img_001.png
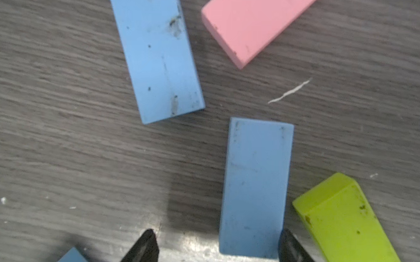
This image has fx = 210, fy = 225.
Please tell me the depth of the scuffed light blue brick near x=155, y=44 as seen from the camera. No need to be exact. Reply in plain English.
Its depth is about 9 centimeters.

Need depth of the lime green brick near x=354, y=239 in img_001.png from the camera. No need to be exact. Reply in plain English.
Close to 9 centimeters.

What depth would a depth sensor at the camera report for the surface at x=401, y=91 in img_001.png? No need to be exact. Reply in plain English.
About 10 centimeters from the camera.

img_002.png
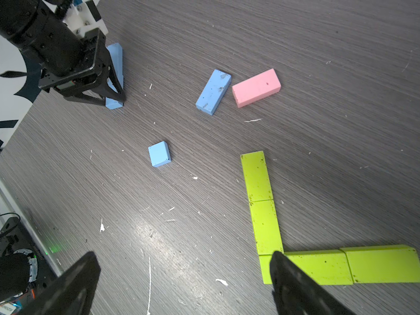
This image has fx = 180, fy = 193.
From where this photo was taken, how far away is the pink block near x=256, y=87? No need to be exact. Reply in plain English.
I'd estimate 26 centimeters.

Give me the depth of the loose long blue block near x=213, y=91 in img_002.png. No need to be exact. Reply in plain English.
Around 27 centimeters.

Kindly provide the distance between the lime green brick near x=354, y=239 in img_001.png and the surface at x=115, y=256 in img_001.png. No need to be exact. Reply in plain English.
approx 12 centimeters

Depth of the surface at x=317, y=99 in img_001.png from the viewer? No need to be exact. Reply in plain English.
Close to 10 centimeters.

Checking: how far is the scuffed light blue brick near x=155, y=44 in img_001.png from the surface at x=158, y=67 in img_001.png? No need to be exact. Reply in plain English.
It comes to 1 centimeter.

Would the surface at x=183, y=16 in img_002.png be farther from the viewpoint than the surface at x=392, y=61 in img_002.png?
Yes

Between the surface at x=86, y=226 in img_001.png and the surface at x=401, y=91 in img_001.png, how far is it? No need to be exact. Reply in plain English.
That's roughly 18 centimeters.

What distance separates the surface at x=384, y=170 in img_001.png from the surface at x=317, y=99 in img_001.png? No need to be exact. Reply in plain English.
I'd say 5 centimeters.

